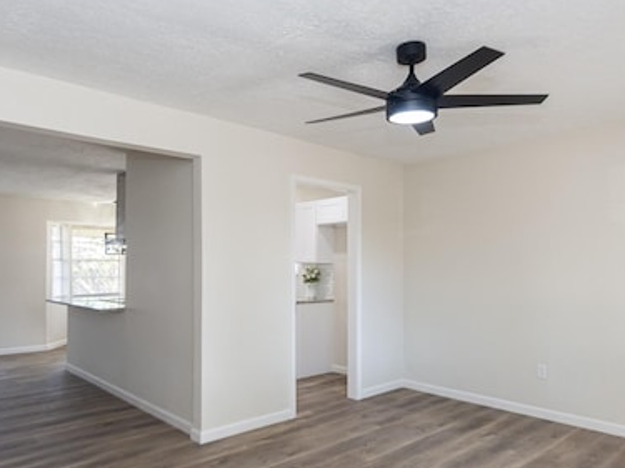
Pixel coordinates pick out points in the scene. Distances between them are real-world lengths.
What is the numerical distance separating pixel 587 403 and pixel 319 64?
3.53m

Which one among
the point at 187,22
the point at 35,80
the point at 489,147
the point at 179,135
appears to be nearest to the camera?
the point at 187,22

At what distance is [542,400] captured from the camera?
4.32 metres

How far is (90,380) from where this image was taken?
5612mm

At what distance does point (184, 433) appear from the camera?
388 centimetres

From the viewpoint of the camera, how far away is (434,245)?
5.23 m

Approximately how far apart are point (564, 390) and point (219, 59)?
12.7ft

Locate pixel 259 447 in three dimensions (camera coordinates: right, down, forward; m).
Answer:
(-0.41, 1.63, 3.61)

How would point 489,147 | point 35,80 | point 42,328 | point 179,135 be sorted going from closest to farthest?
point 35,80 < point 179,135 < point 489,147 < point 42,328

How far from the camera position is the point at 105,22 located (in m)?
2.46

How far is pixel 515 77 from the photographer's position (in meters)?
3.08

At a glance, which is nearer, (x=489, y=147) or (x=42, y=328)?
(x=489, y=147)

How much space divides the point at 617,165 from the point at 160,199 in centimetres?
388

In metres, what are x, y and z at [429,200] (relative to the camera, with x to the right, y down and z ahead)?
(1.26, -0.35, 5.31)

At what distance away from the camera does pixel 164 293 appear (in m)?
4.32

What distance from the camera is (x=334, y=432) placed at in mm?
3937

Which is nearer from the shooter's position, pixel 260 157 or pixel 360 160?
pixel 260 157

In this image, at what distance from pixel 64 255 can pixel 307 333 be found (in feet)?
15.9

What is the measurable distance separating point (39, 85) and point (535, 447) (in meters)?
4.29

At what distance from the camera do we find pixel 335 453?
3483mm

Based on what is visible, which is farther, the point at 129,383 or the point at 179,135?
the point at 129,383

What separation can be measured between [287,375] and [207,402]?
83 cm

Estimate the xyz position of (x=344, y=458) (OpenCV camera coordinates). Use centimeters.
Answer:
(23, 161, 339)
